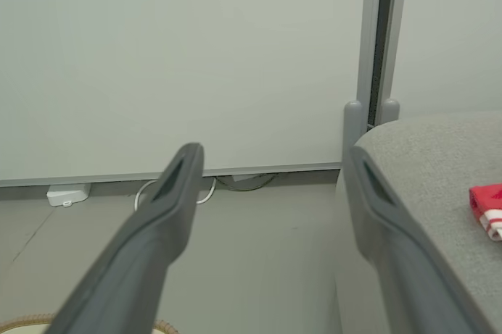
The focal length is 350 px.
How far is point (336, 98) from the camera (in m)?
0.766
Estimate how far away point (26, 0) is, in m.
0.641
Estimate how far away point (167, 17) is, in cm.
66.6
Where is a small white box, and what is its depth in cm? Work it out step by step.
Location: (65, 195)
Edge pixels: (47, 196), (88, 194)
Size in the image = sqrt((88 - 47)**2 + (196 - 194)**2) = 41 px
Physical size ~ 9.7 cm
Depth = focal length * physical size / size in the image = 350 * 9.7 / 41 = 82.8 cm
